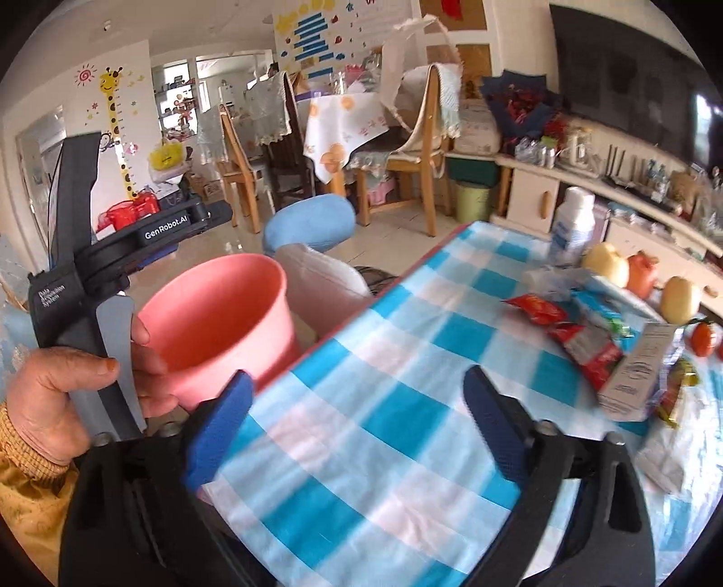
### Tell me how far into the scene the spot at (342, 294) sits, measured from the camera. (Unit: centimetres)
36.2 cm.

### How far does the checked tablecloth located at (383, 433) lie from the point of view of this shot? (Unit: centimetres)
20.2 cm.

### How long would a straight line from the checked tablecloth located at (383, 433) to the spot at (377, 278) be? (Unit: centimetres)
53.4 cm.

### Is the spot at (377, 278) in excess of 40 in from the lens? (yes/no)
No.

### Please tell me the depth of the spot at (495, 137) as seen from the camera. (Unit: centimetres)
118.0 cm.

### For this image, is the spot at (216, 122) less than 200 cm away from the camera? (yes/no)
Yes.

